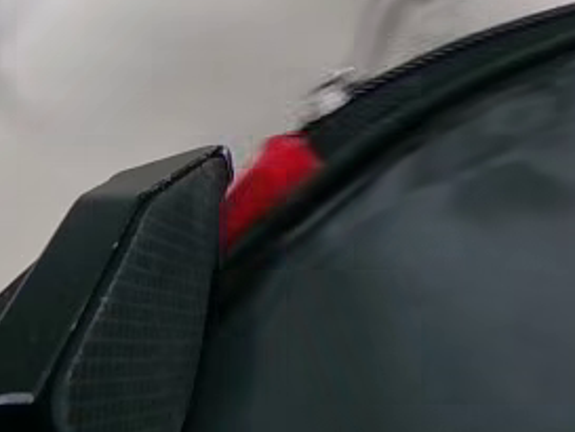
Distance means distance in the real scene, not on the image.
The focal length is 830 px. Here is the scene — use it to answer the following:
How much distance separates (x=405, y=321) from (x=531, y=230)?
20mm

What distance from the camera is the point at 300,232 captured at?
102 mm

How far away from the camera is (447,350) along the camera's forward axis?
9.6cm

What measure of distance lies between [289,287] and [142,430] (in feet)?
0.09

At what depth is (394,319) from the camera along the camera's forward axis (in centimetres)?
9.9

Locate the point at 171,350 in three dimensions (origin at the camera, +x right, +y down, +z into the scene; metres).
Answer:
(-0.011, 0.012, 0.084)

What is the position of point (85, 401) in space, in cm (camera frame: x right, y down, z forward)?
(-1.5, 1.3, 6.7)

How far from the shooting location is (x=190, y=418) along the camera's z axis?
0.10 meters

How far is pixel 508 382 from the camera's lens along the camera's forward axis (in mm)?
94

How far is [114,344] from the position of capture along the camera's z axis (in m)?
0.07

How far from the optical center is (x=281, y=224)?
0.332 ft

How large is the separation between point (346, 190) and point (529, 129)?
2.6cm

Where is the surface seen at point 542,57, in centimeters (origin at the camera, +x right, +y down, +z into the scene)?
(3.4, -2.1, 10.8)

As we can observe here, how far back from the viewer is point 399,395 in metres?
0.10

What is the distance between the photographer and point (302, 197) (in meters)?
0.10
